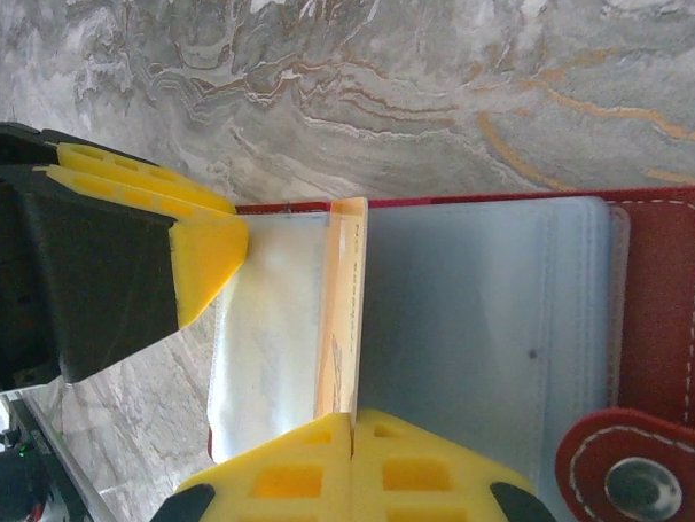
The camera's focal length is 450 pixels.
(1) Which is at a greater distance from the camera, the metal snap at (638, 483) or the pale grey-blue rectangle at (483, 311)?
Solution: pale grey-blue rectangle
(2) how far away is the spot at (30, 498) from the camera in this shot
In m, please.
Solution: 0.368
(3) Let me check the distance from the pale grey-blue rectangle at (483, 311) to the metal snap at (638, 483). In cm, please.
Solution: 4.3
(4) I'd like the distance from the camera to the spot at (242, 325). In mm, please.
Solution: 160
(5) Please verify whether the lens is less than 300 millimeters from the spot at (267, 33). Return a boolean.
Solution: true
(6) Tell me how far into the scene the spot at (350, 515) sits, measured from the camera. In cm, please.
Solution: 5.7
